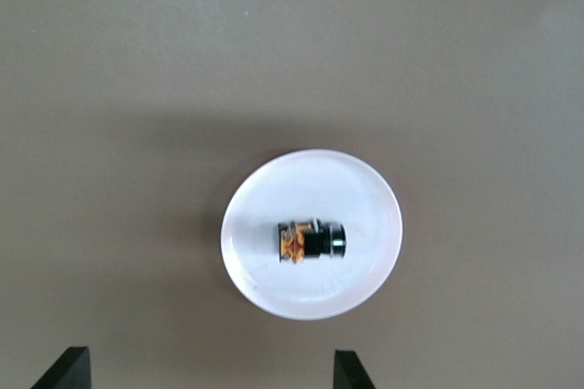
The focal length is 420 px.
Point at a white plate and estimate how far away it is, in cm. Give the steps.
Position in the image: (306, 185)
Edge pixels: (221, 234), (402, 234)
Size in pixels = 402 − 221 = 181 px
Physical size ≈ 18.4 cm
Depth = focal length × physical size / size in pixels = 420 × 18.4 / 181 = 42.7 cm
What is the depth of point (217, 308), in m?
0.467
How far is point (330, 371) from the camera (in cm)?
49.6
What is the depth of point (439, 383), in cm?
50.5
